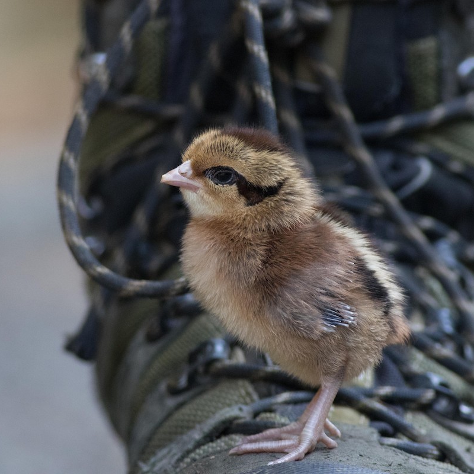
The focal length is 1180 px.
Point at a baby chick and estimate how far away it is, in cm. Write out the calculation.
Position in the image: (283, 273)
Edges: (212, 131), (334, 446)
Span in the image = √((334 − 212)² + (446 − 131)²) = 338 px
Real span ≈ 7.5 cm
Distance = focal length × real span ÷ span in the image = 1180 × 7.5 ÷ 338 = 26.2 cm
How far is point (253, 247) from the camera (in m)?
0.261
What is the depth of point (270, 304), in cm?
25.6
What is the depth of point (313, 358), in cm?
25.7
